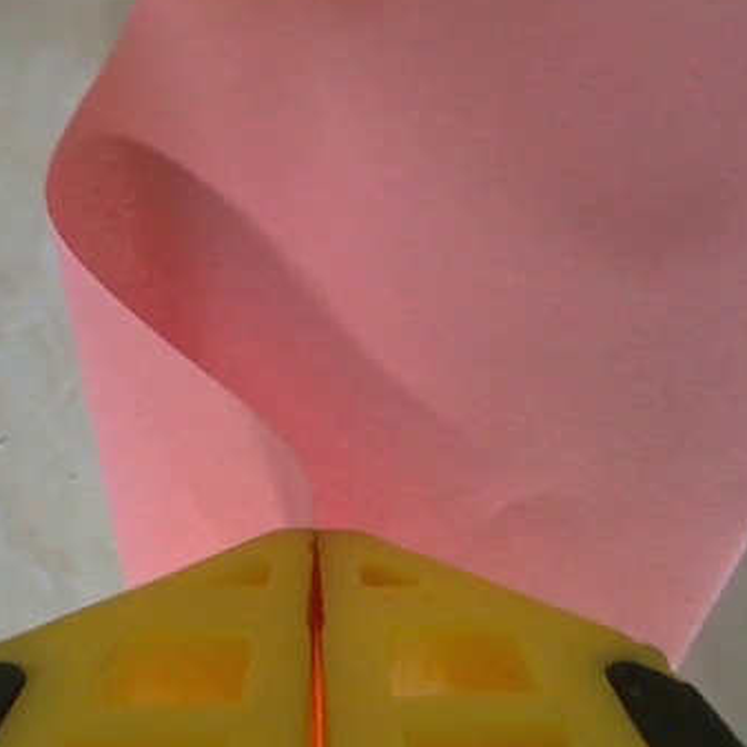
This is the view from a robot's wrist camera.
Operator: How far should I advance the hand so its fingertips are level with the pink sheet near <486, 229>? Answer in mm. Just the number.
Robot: 22
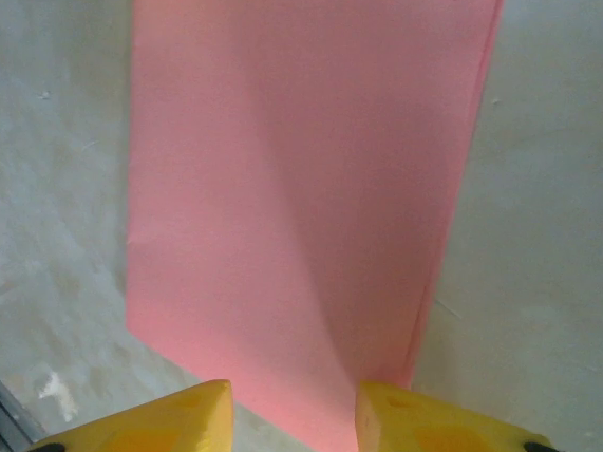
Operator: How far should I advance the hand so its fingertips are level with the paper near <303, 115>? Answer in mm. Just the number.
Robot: 27
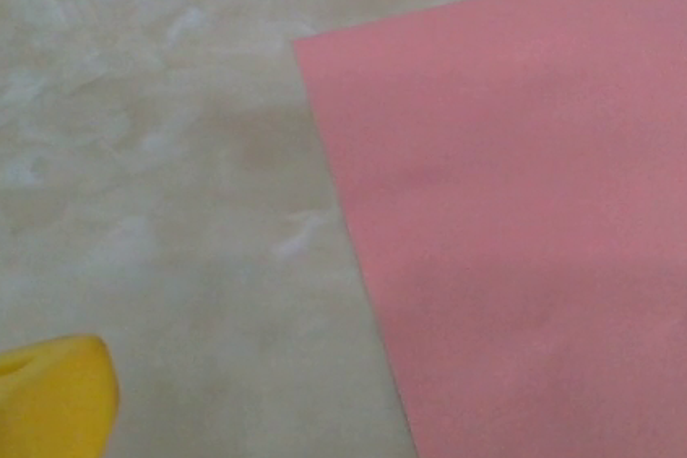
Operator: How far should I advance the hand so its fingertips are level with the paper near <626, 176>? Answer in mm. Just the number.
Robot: 94
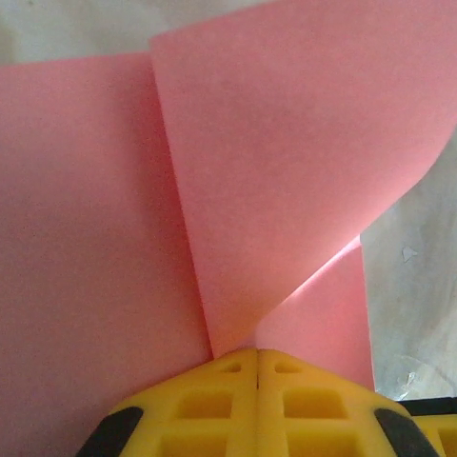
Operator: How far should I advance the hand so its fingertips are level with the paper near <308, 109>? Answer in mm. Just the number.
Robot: 15
